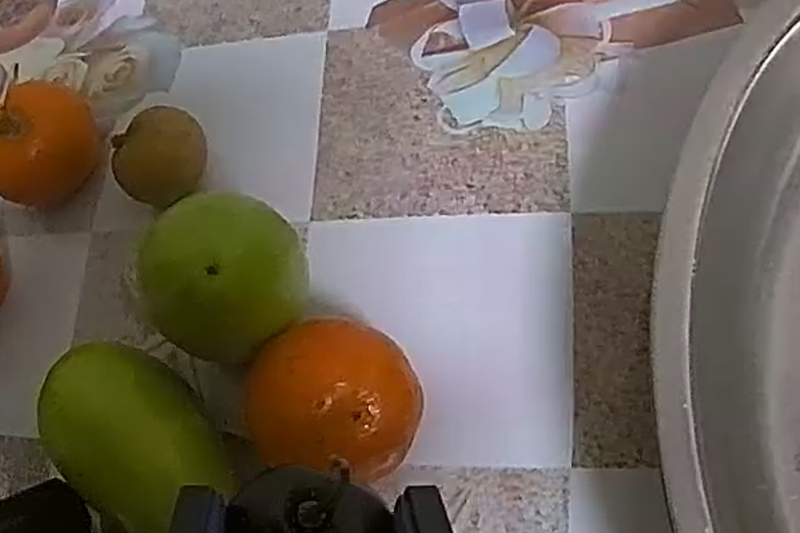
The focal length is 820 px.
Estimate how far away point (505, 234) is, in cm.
19.5
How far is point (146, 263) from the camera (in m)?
0.175
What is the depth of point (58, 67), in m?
0.265
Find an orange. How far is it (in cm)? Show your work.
Location: (329, 393)
Edge pixels: (245, 381), (421, 411)
Size in pixels = √((421 - 245)² + (411 - 381)²) = 179 px
Actual size ≈ 3.7 cm
Distance = focal length · actual size / size in pixels = 820 · 3.7 / 179 = 16.9 cm
